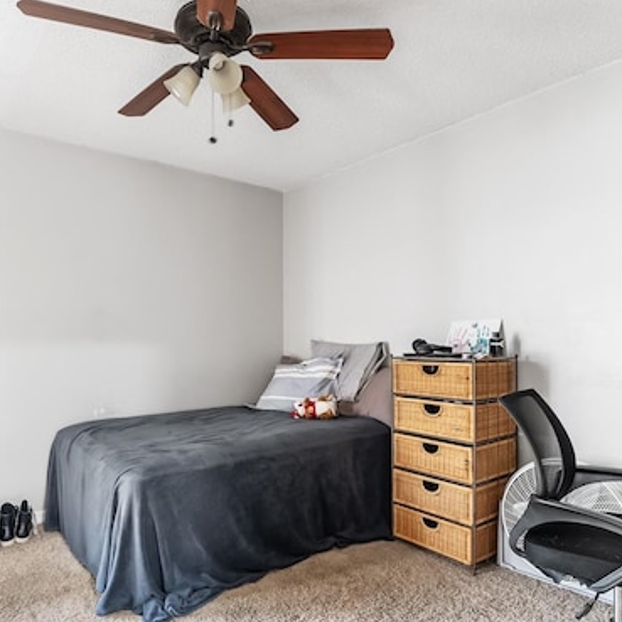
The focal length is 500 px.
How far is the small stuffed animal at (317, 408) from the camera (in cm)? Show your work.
Edge pixels: (292, 407), (337, 407)
Real span across the line of sight ≈ 27.6 cm
Span in pixels = 337 - 292 = 45 px
Distance = focal length · real span / span in pixels = 500 · 27.6 / 45 = 306.7 cm
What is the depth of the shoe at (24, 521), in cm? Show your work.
Edge pixels: (25, 499), (21, 542)
Real span across the line of sight ≈ 23.9 cm
Span in pixels = √((25 - 21)² + (542 - 499)²) = 43 px
Distance = focal length · real span / span in pixels = 500 · 23.9 / 43 = 277.9 cm
